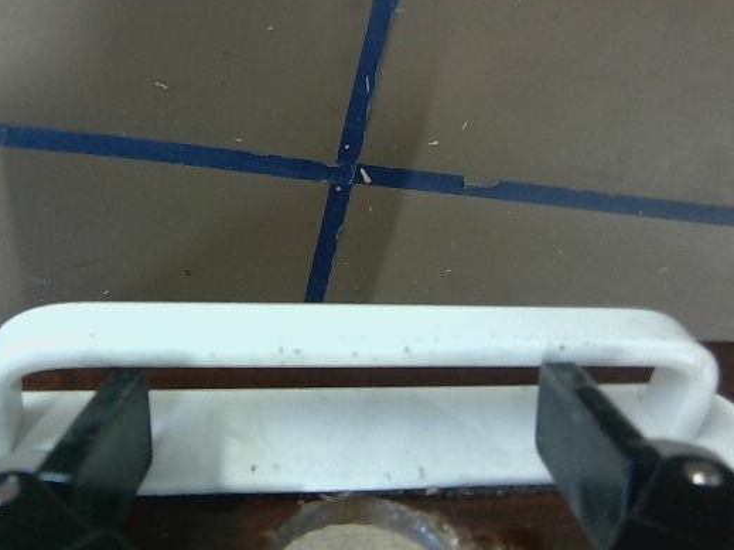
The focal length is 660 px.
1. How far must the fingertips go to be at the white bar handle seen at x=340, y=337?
0.020 m
